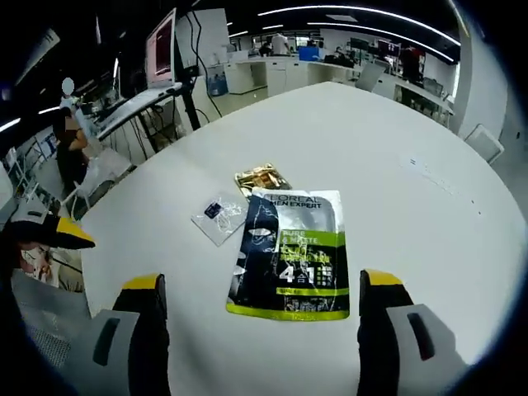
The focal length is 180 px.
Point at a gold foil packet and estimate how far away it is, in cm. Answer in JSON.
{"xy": [265, 176], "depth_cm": 26.3}
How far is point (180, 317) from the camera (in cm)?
13.8
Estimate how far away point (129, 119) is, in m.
0.31
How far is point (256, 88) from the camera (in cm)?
323.1
